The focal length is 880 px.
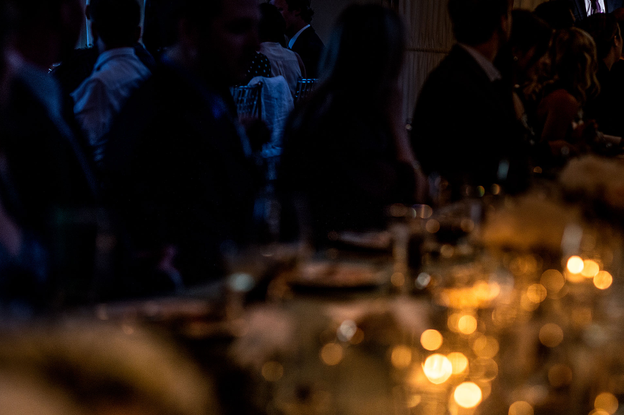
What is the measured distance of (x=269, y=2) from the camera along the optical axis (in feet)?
24.3

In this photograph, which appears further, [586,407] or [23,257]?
[23,257]

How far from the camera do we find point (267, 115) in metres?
5.08

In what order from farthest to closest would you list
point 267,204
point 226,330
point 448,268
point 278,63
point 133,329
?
point 278,63 → point 448,268 → point 267,204 → point 226,330 → point 133,329

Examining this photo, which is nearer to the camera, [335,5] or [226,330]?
[226,330]

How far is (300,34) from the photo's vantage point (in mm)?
7221

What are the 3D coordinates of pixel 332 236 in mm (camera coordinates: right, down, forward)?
(56, 78, 2365)

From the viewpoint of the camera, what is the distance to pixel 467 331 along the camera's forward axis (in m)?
1.38

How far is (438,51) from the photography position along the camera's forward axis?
9.28m

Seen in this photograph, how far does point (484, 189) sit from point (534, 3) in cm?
811

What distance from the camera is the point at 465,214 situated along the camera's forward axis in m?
2.11

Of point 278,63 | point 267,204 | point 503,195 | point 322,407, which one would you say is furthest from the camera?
point 278,63

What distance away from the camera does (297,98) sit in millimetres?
6212

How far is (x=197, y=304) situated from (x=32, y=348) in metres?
0.85

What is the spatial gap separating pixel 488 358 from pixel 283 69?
4803 millimetres

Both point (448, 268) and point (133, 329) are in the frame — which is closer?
point (133, 329)

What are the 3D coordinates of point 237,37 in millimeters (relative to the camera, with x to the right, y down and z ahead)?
(-231, -525, 2734)

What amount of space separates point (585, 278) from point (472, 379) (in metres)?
0.35

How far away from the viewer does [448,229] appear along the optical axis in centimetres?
216

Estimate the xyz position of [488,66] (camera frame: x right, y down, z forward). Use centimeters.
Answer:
(72, -57, 356)

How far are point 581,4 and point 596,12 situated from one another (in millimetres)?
316

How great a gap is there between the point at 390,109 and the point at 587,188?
1.14 metres

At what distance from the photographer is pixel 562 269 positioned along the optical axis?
1.58m
